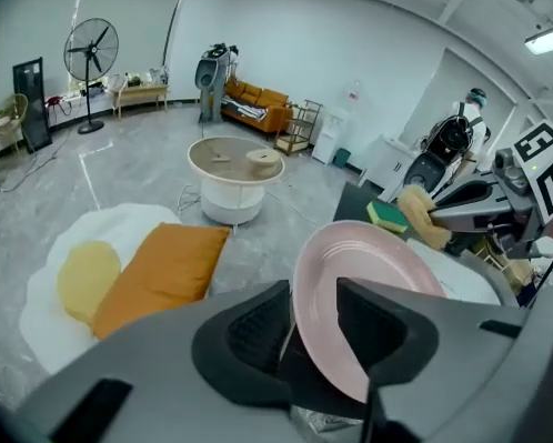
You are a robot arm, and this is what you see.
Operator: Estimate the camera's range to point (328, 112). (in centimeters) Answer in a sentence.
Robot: Measured from the camera, point (328, 112) is 195.5 centimeters away.
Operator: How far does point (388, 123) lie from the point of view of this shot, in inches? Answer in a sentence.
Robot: The z-distance from the camera to point (388, 123) is 73.2 inches.
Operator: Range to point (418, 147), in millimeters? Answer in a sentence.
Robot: In this image, the depth of point (418, 147) is roughly 1740 millimeters.
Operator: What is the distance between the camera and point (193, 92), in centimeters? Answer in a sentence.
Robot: In camera coordinates, point (193, 92) has a depth of 272.5 centimeters.
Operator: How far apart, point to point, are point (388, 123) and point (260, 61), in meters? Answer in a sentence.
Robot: The distance separating point (388, 123) and point (260, 61) is roughly 2.439 meters.
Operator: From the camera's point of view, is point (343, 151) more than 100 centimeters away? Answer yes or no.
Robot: Yes
